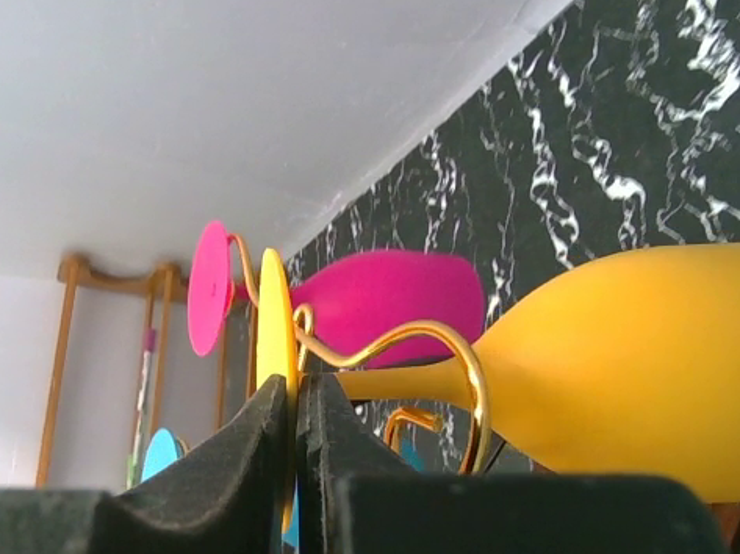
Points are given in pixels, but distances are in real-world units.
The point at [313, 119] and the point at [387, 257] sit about 323 millimetres from each other.
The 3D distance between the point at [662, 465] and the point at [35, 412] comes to 962 millimetres.
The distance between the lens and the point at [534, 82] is 535 millimetres.
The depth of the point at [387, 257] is 388 millimetres.
